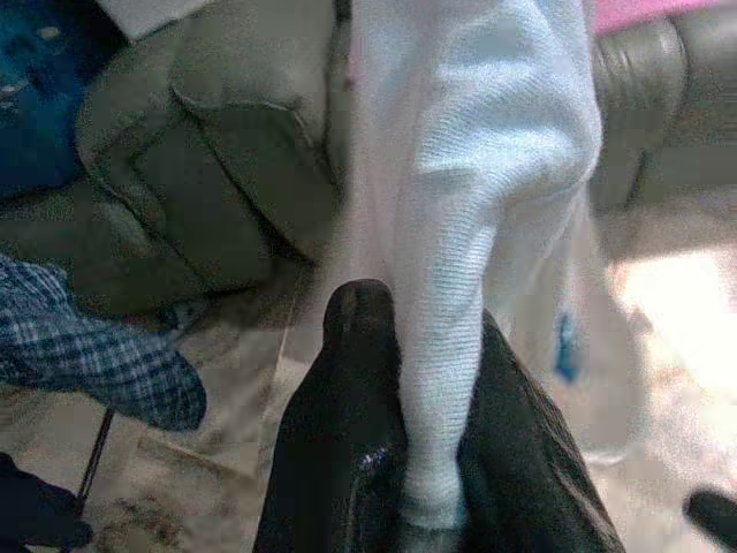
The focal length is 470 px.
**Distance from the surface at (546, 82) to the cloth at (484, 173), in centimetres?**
2.0cm.

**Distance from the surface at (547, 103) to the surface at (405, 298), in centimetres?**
3.7cm.

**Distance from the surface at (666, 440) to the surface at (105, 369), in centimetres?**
75.5cm.

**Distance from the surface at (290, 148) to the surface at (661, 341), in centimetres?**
69.6cm.

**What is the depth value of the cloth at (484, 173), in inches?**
2.5in.

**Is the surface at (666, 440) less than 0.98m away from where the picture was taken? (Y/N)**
Y.

